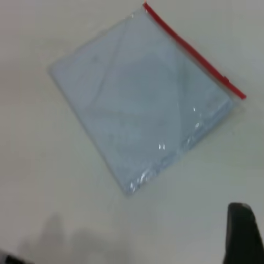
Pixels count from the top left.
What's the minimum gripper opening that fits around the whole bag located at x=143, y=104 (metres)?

0.235

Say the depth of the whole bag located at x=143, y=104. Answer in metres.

0.564

